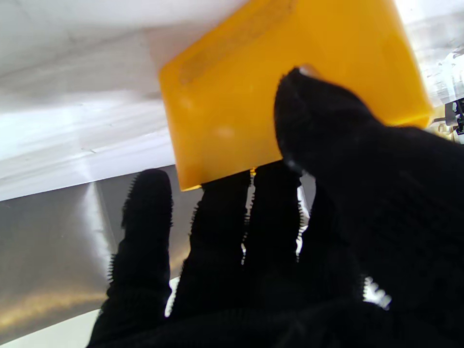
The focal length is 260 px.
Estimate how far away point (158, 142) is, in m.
0.27
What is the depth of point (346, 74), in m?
0.08
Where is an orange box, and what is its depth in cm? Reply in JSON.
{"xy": [339, 35], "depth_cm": 8.3}
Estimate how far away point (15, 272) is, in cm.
33.7
